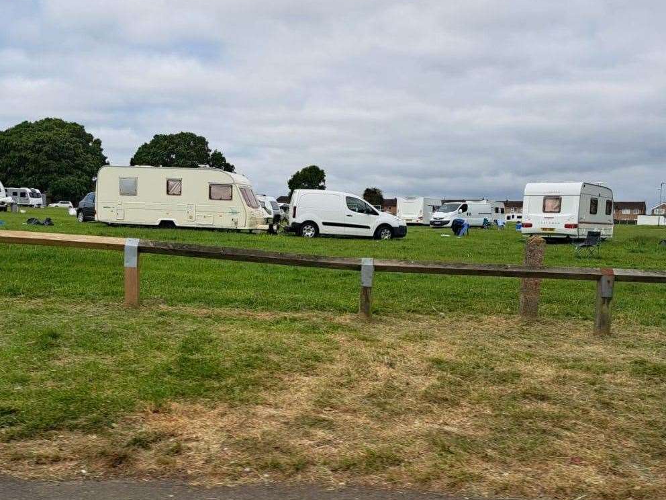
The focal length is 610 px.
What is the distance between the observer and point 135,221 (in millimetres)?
22575

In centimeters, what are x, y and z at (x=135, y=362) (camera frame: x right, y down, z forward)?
(-143, 82, 444)

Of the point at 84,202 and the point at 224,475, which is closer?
the point at 224,475

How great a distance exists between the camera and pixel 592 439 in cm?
340

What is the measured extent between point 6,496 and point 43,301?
4477 millimetres

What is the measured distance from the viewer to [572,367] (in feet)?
15.5

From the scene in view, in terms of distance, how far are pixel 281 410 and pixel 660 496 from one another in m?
2.04

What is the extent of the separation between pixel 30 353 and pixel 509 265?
442cm

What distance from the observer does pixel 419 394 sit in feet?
13.3

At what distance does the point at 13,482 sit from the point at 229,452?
997mm

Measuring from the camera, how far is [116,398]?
3.69 meters

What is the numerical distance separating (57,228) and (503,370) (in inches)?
680

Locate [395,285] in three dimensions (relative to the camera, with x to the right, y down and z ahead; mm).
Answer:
(945, 540, 9129)

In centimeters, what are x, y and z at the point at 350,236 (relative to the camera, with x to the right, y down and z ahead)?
(68, -50, 2302)

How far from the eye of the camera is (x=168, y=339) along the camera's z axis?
512cm

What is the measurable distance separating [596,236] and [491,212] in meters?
21.5

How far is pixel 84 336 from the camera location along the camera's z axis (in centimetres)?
506

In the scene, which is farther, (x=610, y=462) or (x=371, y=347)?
(x=371, y=347)

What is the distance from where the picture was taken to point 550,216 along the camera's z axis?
80.1 ft

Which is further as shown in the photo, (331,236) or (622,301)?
(331,236)

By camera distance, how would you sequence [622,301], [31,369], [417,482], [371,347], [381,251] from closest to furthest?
[417,482] < [31,369] < [371,347] < [622,301] < [381,251]

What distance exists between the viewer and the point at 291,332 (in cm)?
552

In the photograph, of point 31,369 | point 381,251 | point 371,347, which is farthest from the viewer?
point 381,251
